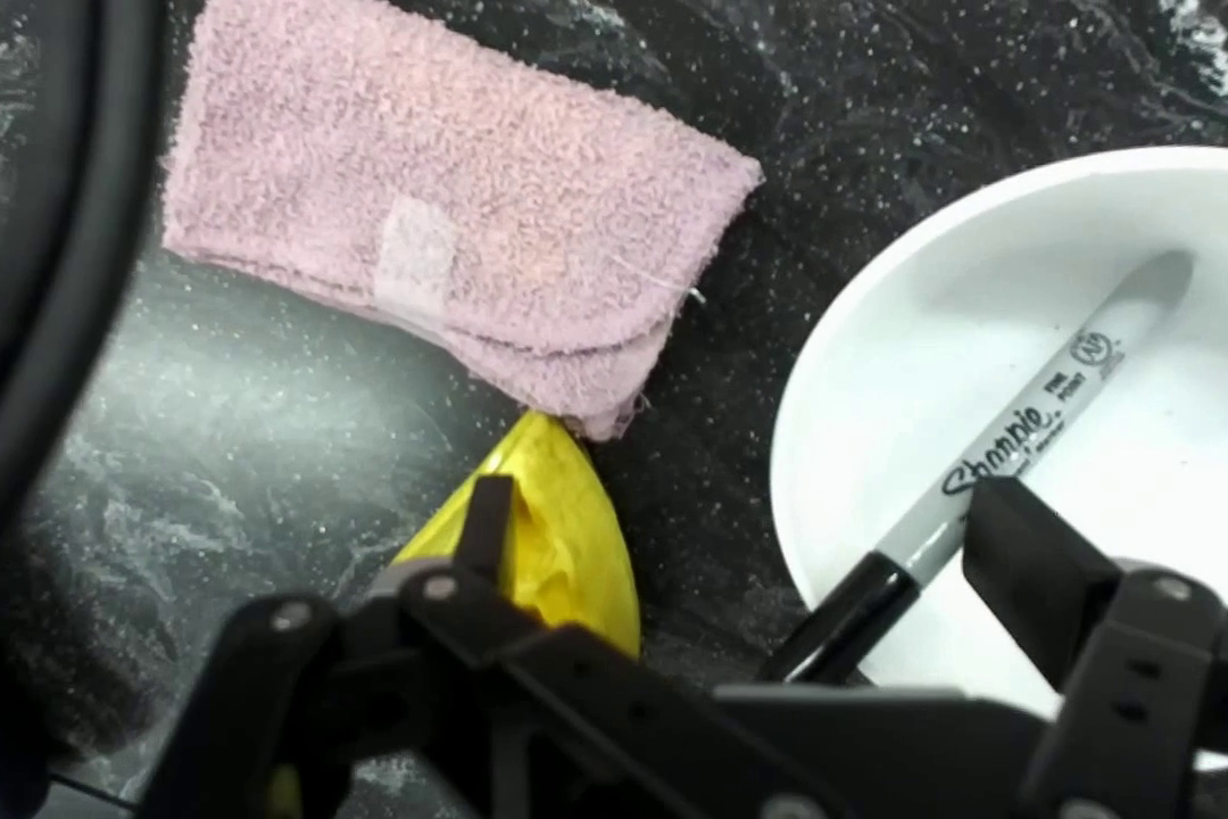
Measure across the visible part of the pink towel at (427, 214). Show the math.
Real size ≈ 7.1 cm
Edge pixels: (381, 319), (499, 53)
Apparent size = √((499 - 381)² + (319 - 53)²) = 291 px
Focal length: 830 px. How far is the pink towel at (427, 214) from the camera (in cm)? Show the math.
Distance from the camera = focal length × real size / apparent size = 830 × 7.1 / 291 = 20.3 cm
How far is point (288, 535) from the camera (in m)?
0.28
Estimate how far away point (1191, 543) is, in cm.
19.2
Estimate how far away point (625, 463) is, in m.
0.23
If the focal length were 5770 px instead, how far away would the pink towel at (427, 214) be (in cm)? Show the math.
Distance from the camera = focal length × real size / apparent size = 5770 × 7.1 / 291 = 140.8 cm
